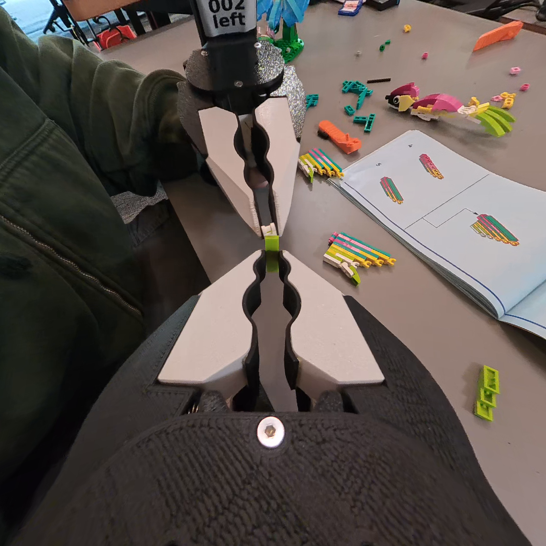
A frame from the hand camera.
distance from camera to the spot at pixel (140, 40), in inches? That's 20.8 in.
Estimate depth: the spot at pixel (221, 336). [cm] Looks like 7.8 cm.
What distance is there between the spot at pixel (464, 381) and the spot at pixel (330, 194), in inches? Around 7.7 in, point to point.
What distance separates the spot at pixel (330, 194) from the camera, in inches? Its depth is about 9.8 in.
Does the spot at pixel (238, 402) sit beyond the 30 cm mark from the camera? no
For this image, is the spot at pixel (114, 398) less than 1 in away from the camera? no
